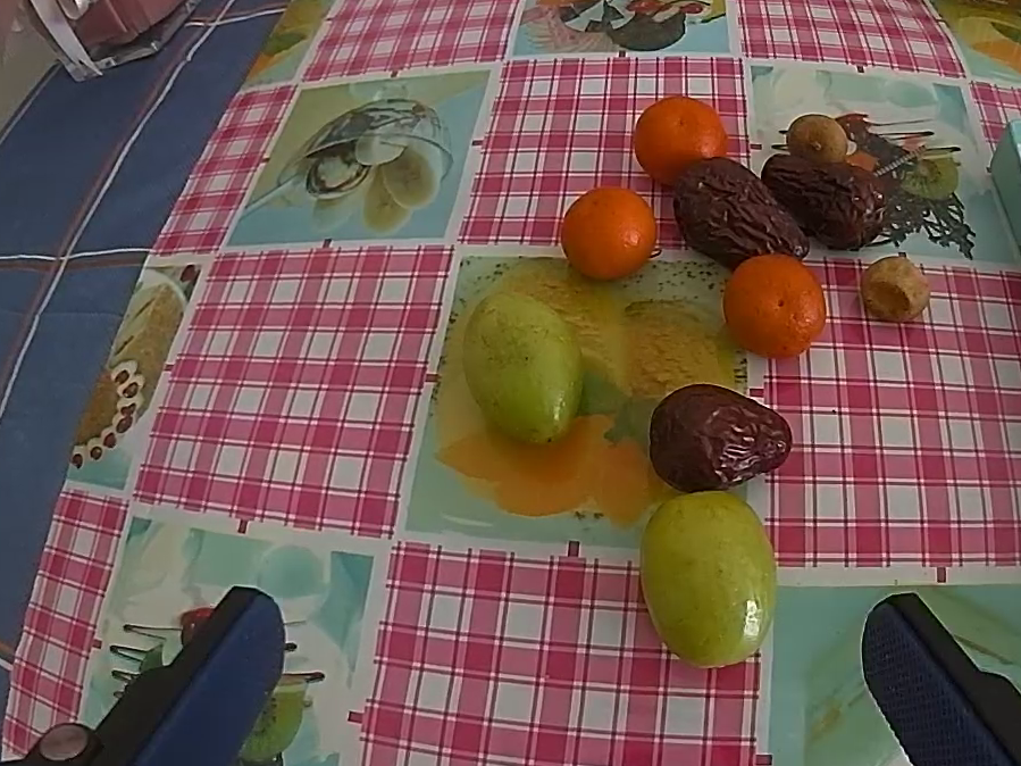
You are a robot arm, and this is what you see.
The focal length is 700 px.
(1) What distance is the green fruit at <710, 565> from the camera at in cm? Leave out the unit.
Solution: 17.9
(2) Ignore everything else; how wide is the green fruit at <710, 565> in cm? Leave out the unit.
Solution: 3.7
